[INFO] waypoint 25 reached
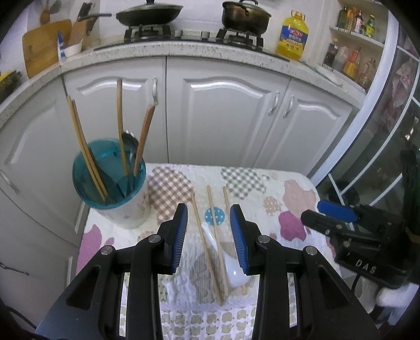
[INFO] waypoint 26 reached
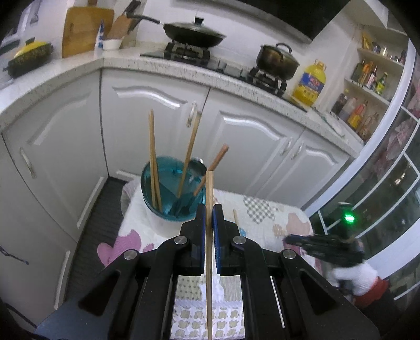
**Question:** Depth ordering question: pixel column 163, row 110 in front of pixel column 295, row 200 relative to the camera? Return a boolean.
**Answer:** true

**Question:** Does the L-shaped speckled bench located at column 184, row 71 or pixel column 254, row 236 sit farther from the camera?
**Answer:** That's the L-shaped speckled bench located at column 184, row 71.

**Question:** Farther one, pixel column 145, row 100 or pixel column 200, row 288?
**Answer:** Pixel column 145, row 100, it's more distant.

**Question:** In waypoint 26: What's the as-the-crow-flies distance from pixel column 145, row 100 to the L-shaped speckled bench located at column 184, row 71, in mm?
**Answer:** My estimate is 201 mm.

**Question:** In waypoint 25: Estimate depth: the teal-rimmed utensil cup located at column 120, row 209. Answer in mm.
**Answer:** About 199 mm.

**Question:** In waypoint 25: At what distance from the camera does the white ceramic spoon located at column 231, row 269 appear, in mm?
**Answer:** Roughly 247 mm from the viewpoint.

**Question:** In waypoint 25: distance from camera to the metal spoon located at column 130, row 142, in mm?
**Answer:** Roughly 229 mm.

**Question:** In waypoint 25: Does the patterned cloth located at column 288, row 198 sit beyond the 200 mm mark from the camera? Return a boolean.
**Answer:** true

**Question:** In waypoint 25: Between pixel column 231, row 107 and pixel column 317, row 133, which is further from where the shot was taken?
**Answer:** It would be pixel column 317, row 133.

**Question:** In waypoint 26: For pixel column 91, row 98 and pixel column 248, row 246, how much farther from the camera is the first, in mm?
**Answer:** Close to 400 mm.

